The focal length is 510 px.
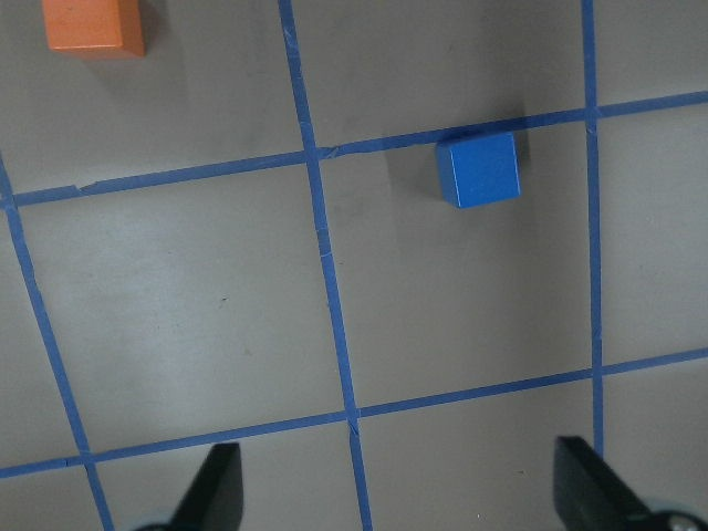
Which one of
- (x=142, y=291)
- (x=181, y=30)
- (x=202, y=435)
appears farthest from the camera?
(x=202, y=435)

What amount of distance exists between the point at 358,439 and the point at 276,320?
5.58 inches

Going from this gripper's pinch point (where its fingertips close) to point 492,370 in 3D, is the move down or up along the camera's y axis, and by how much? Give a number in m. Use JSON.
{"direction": "down", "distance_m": 0.041}

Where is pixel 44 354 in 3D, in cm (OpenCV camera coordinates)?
(-27.2, 8.0, 43.9)

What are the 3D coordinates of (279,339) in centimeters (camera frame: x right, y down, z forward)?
(-7.2, 6.8, 45.3)

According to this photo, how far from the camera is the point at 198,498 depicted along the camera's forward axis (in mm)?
115

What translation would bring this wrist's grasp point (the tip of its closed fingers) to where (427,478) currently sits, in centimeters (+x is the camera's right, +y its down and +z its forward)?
(5.5, 15.1, 33.9)

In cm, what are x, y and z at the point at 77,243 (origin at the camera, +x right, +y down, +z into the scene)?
(-23.2, -1.5, 42.0)

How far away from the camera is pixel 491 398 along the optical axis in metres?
0.48

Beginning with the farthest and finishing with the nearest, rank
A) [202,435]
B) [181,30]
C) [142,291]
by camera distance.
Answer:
1. [202,435]
2. [142,291]
3. [181,30]

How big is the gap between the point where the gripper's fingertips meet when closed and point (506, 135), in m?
0.28

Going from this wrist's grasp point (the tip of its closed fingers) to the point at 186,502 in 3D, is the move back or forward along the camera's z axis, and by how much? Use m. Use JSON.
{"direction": "back", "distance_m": 0.047}

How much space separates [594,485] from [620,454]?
18.26 inches

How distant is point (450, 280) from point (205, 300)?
8.44 inches

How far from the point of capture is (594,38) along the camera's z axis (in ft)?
1.36

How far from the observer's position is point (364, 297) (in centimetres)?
45.0

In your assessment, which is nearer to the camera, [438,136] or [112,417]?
[438,136]

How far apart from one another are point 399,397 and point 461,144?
238mm

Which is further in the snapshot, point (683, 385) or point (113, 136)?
point (683, 385)

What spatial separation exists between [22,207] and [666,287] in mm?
562

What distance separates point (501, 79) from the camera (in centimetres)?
41.5

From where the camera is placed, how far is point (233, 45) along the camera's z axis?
1.291 feet

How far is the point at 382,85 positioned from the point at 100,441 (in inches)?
15.75

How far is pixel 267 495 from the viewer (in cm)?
48.9

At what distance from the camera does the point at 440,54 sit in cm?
40.7

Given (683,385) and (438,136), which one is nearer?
(438,136)

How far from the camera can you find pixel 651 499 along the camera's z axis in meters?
0.53
